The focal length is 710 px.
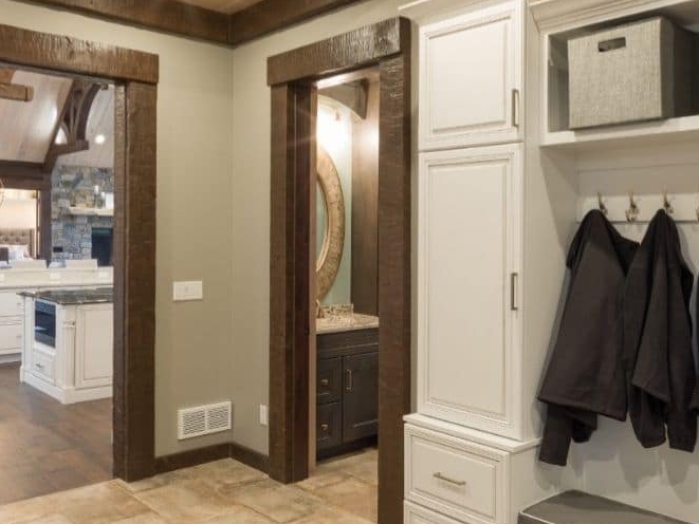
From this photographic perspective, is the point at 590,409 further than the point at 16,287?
No

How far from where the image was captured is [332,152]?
17.0 feet

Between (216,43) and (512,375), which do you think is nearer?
(512,375)

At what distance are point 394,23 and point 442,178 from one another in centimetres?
103

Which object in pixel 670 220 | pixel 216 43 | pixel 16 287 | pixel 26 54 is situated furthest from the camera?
pixel 16 287

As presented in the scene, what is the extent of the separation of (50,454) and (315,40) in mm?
3058

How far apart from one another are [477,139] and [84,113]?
10.1 metres

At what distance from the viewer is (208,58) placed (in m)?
4.25

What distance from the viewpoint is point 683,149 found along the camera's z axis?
2.31 metres

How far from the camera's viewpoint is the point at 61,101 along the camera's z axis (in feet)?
37.1

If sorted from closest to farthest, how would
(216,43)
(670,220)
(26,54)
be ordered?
(670,220) → (26,54) → (216,43)

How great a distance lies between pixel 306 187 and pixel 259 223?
0.39 m

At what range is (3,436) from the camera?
195 inches

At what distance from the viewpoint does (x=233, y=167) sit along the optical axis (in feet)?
14.3

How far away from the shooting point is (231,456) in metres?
4.42

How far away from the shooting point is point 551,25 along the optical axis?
237cm

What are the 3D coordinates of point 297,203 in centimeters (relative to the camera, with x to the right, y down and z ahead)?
(-29, -33, 398)

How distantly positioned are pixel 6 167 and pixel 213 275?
32.5 ft

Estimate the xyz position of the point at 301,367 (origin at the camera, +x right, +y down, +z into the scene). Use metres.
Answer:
(-0.27, 0.59, 4.03)

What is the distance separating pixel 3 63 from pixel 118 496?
2312 millimetres

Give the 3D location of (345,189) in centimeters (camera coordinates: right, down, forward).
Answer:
(-3, -54, 525)

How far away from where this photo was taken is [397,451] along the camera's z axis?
129 inches
